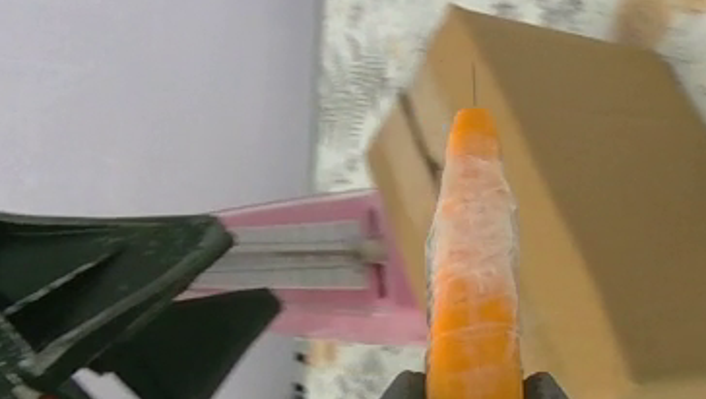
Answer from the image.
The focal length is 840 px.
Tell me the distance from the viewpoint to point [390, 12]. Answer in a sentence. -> From where the picture was taken, point [390, 12] is about 64.6 cm away.
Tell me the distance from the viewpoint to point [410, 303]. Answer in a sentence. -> From where the picture was taken, point [410, 303] is about 48.8 cm away.
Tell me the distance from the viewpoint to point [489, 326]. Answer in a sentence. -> From where the picture was taken, point [489, 326] is about 13.1 cm away.
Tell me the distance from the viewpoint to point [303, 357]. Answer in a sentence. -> From where the picture was taken, point [303, 357] is about 82.8 cm away.
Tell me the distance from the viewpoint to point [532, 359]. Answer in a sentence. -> From where the picture was taken, point [532, 359] is about 28.1 cm away.
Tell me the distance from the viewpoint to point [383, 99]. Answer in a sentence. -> From where the picture was taken, point [383, 99] is about 64.8 cm away.
